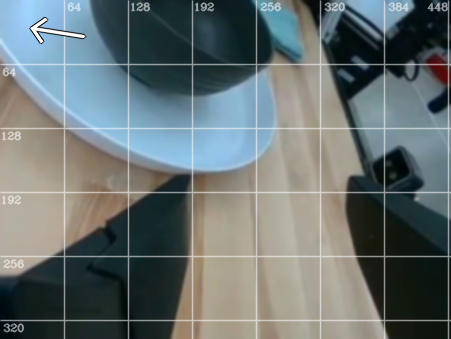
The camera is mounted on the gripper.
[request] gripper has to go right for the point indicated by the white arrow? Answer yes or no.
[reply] no
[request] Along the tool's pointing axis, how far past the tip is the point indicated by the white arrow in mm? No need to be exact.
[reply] 145 mm in the pointing direction.
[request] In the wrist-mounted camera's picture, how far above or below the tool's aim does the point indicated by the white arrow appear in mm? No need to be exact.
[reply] Should be 24 mm up.
